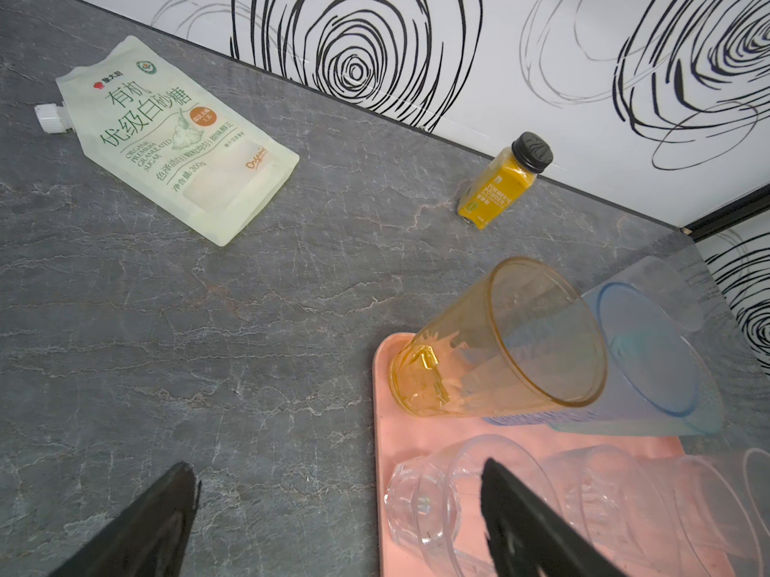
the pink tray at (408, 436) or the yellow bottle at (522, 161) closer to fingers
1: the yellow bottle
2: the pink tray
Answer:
2
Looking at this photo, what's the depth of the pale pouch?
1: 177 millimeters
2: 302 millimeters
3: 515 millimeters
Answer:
2
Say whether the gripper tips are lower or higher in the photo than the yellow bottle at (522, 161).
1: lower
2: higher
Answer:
1
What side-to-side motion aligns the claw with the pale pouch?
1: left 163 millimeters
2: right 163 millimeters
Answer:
1
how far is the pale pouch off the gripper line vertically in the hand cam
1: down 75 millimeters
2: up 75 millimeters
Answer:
2
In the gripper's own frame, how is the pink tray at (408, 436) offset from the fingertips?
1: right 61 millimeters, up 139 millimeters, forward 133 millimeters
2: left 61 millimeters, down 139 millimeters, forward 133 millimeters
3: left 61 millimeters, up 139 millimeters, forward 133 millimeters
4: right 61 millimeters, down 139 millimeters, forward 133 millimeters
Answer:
4
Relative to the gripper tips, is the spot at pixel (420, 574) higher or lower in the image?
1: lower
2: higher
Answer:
1
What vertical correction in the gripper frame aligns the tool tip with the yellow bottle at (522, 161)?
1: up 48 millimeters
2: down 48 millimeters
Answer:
1
